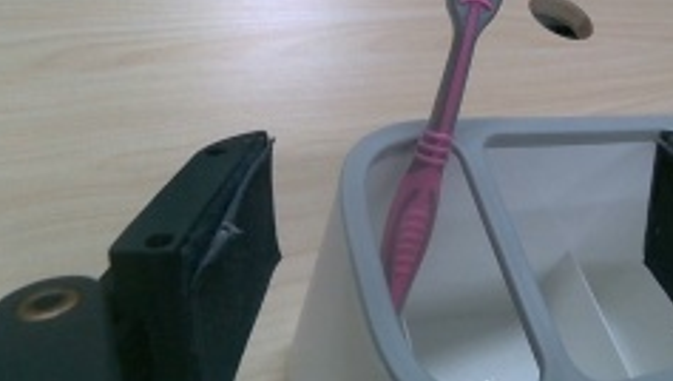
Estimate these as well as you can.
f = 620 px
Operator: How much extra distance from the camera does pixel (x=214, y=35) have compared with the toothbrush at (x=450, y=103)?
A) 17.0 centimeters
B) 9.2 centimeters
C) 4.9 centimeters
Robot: A) 17.0 centimeters
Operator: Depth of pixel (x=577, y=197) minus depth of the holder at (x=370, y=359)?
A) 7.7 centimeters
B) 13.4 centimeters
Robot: A) 7.7 centimeters
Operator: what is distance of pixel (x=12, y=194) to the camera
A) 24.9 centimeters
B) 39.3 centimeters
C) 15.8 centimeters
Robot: A) 24.9 centimeters
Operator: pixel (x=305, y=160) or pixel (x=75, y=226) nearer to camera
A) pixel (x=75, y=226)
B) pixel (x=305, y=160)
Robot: A) pixel (x=75, y=226)
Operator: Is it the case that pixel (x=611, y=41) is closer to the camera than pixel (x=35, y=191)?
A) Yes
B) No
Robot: B) No
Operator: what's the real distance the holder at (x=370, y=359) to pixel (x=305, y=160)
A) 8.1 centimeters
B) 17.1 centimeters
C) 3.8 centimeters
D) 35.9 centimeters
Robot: B) 17.1 centimeters
